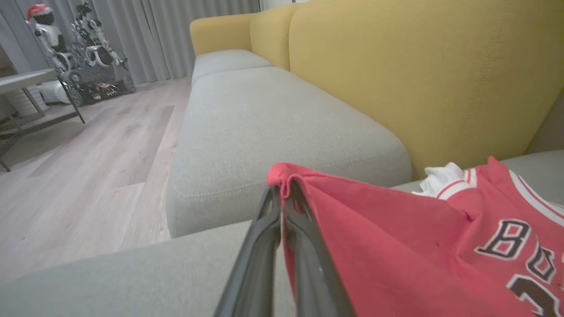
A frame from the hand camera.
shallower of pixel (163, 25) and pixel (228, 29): pixel (228, 29)
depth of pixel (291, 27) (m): 1.17
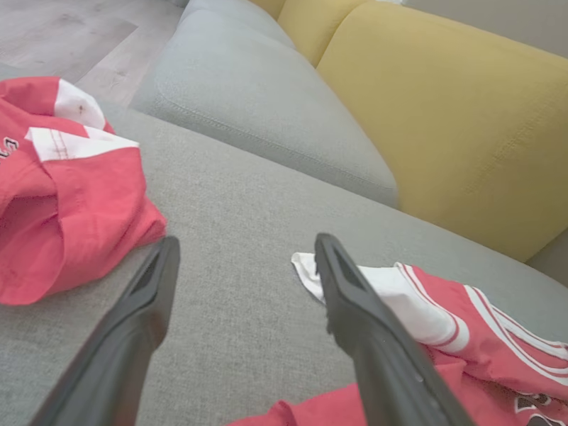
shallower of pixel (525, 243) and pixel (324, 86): pixel (525, 243)
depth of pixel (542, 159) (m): 0.65
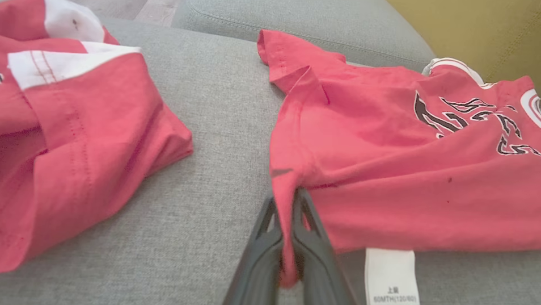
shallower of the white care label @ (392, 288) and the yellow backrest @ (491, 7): white care label
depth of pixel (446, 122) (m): 0.25
